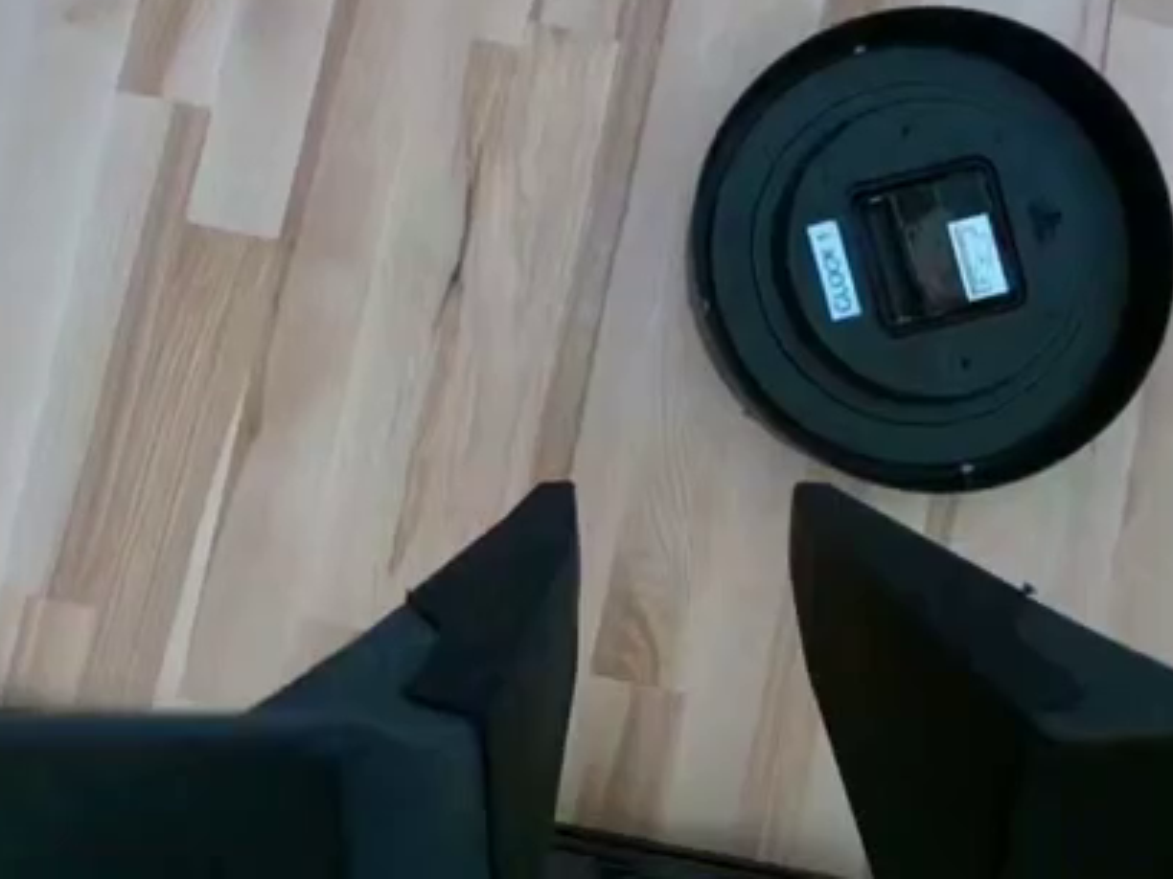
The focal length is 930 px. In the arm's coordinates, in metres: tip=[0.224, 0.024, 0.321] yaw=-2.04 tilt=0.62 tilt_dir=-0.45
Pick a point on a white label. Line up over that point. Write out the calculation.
White label: at (976, 245)
Spot straight below the gripper: (642, 602)
Gap right in the image ~ 0.140 m
Gap up in the image ~ 0.143 m
Image right, in the arm's axes = (cos(yaw), sin(yaw)) = (cos(-2.04), sin(-2.04)) = (-0.452, -0.892)
Image up, in the arm's axes = (-sin(yaw), cos(yaw)) = (0.892, -0.452)
Move = gap right * image right + gap up * image up = 0.140 * (-0.452, -0.892) + 0.143 * (0.892, -0.452) = (0.064, -0.190) m
New position = tip + move = (0.224, 0.024) + (0.064, -0.190) = (0.288, -0.166) m
Length of the move = sqrt(0.064**2 + (-0.190)**2) = 0.200 m
Lined up already (within 0.02 m)? 0.200 >= 0.02, so no
